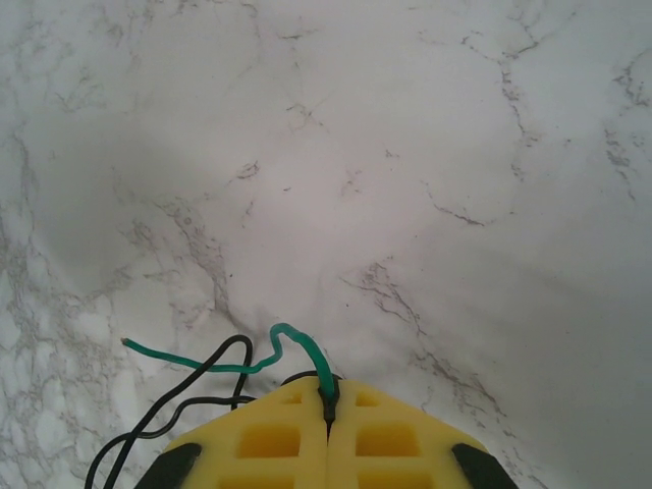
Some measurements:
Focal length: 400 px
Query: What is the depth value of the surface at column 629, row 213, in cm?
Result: 11.7cm or so.
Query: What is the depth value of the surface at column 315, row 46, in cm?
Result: 19.0cm or so.
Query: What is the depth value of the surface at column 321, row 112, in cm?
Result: 18.1cm or so.
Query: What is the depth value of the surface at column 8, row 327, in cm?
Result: 28.2cm or so.
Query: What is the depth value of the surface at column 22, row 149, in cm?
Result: 32.7cm or so.
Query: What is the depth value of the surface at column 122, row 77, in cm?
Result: 27.1cm or so.
